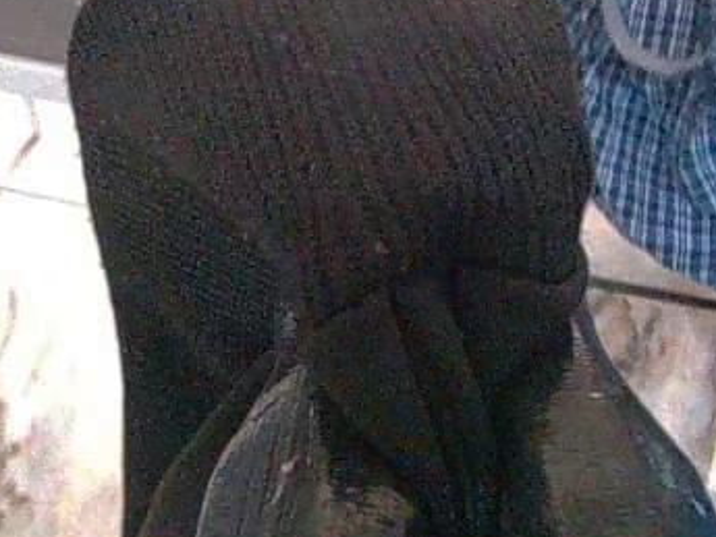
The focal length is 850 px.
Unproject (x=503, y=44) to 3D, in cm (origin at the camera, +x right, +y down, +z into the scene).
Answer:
(1.2, -1.9, 7.0)

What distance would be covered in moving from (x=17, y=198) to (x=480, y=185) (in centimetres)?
119.1

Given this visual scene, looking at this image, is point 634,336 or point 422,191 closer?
point 422,191

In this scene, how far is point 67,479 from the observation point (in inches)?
34.85

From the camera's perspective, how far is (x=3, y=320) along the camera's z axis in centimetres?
101.4

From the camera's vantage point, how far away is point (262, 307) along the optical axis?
0.310 ft

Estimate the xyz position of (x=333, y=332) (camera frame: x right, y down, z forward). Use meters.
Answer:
(-0.002, 0.005, 0.065)

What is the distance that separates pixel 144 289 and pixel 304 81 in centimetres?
4.7

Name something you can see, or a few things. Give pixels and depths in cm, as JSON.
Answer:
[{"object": "black knitted garment", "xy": [341, 154], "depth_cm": 6.7}]

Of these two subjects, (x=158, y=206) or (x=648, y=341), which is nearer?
(x=158, y=206)

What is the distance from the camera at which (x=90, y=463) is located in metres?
0.901

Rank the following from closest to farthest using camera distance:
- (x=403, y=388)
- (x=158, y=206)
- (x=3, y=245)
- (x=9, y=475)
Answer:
(x=403, y=388) → (x=158, y=206) → (x=9, y=475) → (x=3, y=245)

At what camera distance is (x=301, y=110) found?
0.068m

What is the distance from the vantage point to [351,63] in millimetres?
69

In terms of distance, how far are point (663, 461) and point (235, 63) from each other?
0.046 m

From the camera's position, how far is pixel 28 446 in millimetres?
905

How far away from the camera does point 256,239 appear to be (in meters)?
0.069
